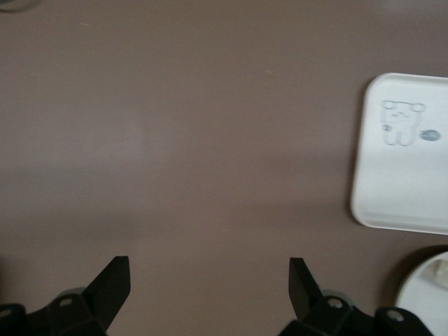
Input: Is the tray located at <406, 168> rightward of where the gripper currently is? (Y/N)
Output: Y
Input: How far away along the pointing direction is the tray located at <406, 168> from the gripper fingertips (cm)?
Output: 23.5 cm
